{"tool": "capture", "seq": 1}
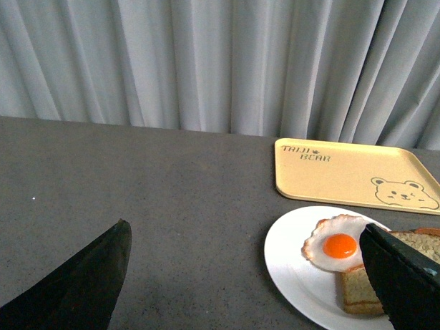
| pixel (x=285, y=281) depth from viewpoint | 339 mm |
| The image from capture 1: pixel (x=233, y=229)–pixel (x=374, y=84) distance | 441 mm |
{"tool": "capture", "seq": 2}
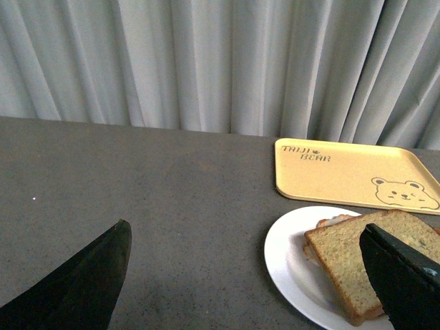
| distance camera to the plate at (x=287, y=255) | 380 mm |
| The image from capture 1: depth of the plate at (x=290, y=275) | 354 mm |
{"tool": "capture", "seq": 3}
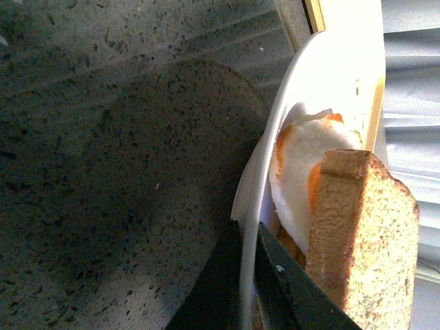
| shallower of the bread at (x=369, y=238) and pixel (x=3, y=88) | Pixel (x=3, y=88) |
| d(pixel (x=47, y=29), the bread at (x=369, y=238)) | 134 mm |
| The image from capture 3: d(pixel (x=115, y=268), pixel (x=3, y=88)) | 57 mm |
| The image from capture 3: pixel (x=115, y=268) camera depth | 88 mm |
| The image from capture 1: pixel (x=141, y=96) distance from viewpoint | 684 mm |
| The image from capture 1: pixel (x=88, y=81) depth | 686 mm |
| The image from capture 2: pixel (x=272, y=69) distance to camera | 651 mm |
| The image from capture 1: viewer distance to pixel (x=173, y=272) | 365 mm |
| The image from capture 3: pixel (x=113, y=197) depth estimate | 85 mm |
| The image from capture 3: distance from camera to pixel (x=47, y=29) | 65 mm |
